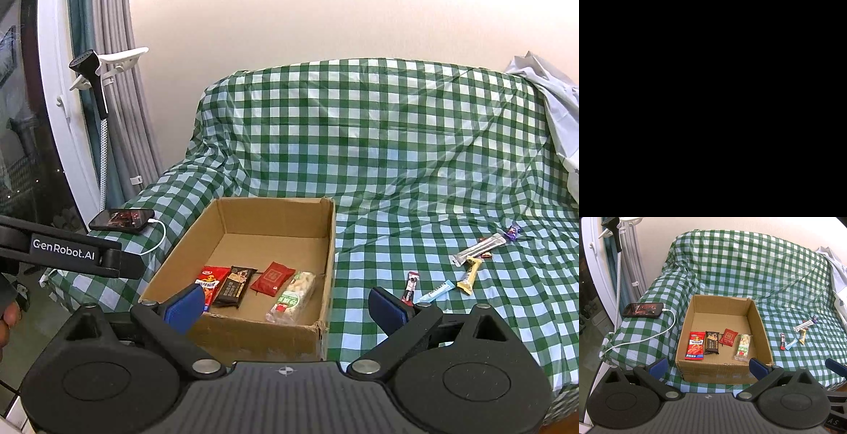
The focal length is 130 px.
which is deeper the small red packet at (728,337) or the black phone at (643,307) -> the small red packet
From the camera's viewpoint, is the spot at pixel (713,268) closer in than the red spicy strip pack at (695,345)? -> nope
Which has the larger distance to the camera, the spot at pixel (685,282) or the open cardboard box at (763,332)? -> the spot at pixel (685,282)
